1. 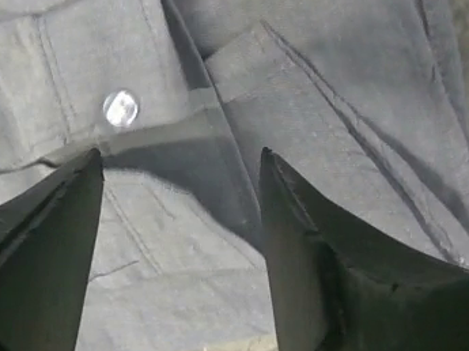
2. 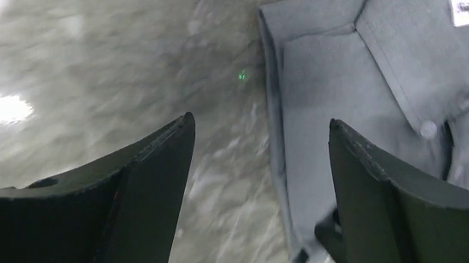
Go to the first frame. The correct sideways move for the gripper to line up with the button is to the left.
